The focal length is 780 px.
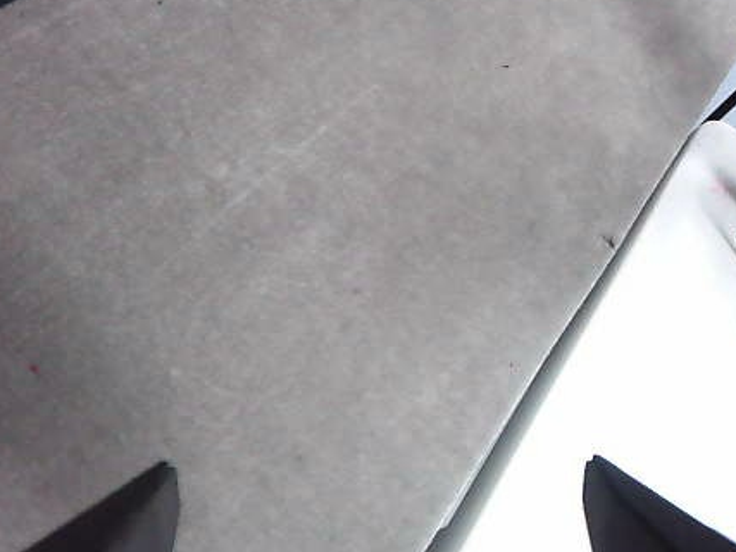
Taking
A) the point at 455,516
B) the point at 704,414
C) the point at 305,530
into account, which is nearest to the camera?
the point at 305,530

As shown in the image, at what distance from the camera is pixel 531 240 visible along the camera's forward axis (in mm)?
377

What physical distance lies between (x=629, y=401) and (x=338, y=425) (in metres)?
0.15

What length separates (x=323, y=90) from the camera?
351 mm

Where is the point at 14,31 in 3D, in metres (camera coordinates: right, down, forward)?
(-0.130, -0.090, 0.294)

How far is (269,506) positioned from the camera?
27.4 cm

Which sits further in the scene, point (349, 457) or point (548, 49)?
point (548, 49)

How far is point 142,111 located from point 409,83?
13.1 centimetres

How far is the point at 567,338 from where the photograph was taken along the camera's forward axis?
0.37 meters

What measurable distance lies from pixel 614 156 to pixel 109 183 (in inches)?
10.61

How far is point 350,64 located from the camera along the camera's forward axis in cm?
36.4

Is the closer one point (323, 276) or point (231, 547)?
point (231, 547)

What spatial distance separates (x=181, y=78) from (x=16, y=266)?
0.340 feet

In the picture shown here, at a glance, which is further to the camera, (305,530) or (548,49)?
(548,49)

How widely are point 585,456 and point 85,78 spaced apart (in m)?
0.26

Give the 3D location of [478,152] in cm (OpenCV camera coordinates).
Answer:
(5.4, -6.0, 38.2)

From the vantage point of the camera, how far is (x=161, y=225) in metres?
0.29

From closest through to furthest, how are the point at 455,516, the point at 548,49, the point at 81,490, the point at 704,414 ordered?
the point at 81,490 → the point at 455,516 → the point at 704,414 → the point at 548,49

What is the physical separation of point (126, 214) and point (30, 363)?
0.06 meters

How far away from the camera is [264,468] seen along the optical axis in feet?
0.91

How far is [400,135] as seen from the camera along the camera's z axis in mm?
363

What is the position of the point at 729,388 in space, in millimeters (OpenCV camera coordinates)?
(186, 58, 400)

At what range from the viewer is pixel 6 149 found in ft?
0.91
